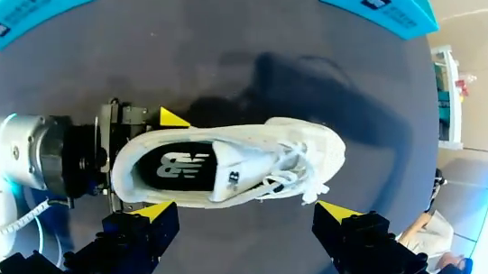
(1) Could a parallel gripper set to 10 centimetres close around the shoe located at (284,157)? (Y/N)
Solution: Y
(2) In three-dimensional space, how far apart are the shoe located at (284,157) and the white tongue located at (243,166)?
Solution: 4.4 centimetres
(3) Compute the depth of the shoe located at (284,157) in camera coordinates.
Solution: 18.0 centimetres
